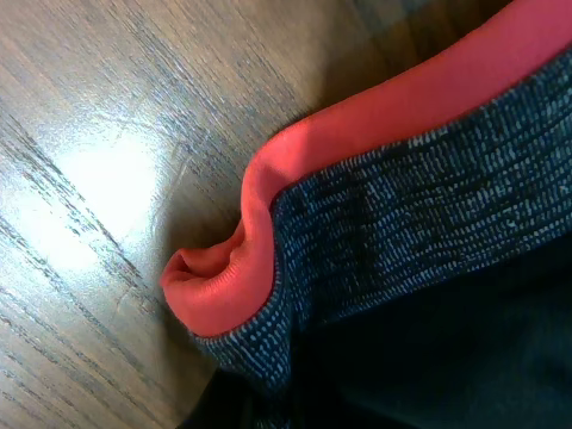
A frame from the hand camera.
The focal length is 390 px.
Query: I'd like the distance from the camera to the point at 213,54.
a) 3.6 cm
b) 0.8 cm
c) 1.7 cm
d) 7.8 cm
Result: d) 7.8 cm
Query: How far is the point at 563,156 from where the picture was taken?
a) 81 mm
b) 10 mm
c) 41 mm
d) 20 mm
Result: a) 81 mm
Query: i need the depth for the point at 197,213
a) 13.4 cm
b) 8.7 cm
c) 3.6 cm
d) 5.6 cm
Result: b) 8.7 cm
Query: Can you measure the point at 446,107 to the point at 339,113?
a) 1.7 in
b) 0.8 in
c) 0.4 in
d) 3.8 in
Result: b) 0.8 in
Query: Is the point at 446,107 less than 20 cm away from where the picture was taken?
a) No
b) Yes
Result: b) Yes
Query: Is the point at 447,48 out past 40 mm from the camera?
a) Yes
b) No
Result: a) Yes
